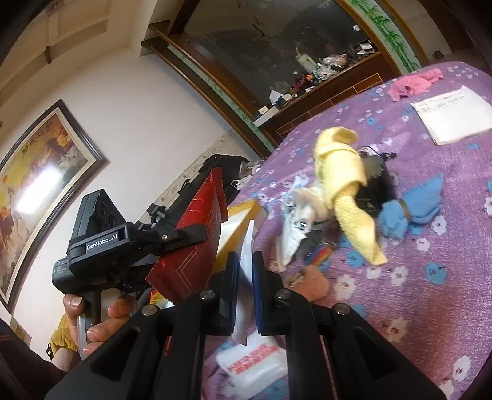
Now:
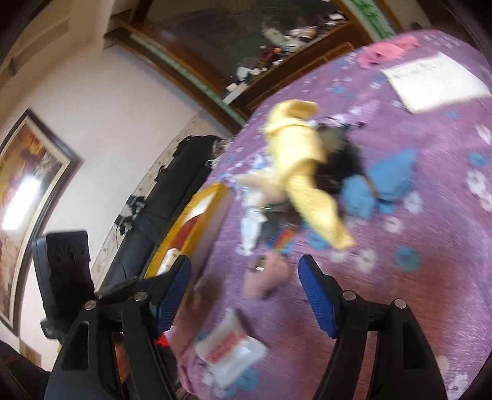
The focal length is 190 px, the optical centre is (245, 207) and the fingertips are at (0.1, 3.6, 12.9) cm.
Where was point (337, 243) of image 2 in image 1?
[373, 260]
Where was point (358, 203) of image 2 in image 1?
[393, 225]
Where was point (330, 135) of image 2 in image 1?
[369, 161]
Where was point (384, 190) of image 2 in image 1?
[416, 214]
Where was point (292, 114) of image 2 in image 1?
[338, 140]
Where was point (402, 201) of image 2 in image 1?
[430, 224]
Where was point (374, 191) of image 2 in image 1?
[408, 214]
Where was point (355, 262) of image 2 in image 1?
[388, 277]
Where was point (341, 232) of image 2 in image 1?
[377, 250]
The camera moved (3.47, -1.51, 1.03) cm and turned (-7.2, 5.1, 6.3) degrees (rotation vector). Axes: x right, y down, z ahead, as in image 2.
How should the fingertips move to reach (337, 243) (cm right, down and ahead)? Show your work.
Match in image 1: (373, 260)
Lens distortion: too large to triangulate
Depth by eye ~ 15.1 cm
Right of the camera ~ 8.1 cm
Down from the camera ~ 3.2 cm
From the fingertips = (right, down, depth) - fingertips = (8.1, 3.2, 15.1) - (0.1, 3.6, 12.9) = (8.0, -0.4, 2.2) cm
Between the fingers? no
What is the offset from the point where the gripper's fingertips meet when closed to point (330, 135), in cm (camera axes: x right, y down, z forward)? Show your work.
Match in image 1: (369, 161)
Lens distortion: too large to triangulate
Depth by eye ~ 17.4 cm
Right of the camera ~ 8.9 cm
Down from the camera ~ -7.6 cm
From the fingertips = (right, down, depth) - fingertips = (8.9, -7.6, 17.4) - (0.1, 3.6, 12.9) = (8.8, -11.2, 4.5) cm
Between the fingers? no
